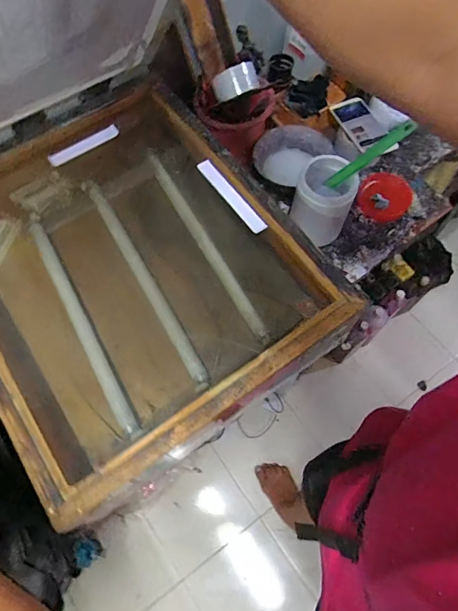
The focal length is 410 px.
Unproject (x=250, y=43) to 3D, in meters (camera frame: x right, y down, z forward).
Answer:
(0.042, -0.518, 0.826)

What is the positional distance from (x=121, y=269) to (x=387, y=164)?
575 mm

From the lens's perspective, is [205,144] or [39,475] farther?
[205,144]

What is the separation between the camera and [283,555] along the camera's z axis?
4.071ft

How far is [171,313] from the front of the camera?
688 millimetres

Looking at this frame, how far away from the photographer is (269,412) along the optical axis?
4.542 ft

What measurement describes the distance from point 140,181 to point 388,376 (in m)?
1.081

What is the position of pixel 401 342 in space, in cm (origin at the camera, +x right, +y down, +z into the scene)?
(60.4, 12.9, 142.7)

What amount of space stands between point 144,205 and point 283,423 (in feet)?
2.995

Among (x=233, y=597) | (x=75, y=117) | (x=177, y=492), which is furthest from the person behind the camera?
(x=177, y=492)

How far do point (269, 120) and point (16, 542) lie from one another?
874 mm

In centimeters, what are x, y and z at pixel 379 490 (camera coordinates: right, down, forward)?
(14.1, 17.4, 37.8)

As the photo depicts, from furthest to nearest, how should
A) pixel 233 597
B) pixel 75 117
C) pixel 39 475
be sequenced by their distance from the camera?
pixel 233 597 > pixel 75 117 > pixel 39 475

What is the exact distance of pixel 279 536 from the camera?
1266 millimetres

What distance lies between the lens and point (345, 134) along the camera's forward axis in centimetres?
83.4

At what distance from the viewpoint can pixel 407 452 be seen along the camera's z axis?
34.6cm

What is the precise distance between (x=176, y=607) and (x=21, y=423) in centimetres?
97.8

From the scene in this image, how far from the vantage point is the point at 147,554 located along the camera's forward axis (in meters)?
1.257

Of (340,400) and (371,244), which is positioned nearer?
(371,244)

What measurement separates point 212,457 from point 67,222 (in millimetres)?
918

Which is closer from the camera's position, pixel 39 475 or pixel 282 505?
pixel 39 475

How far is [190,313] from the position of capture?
0.690 m

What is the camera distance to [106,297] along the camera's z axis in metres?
0.745
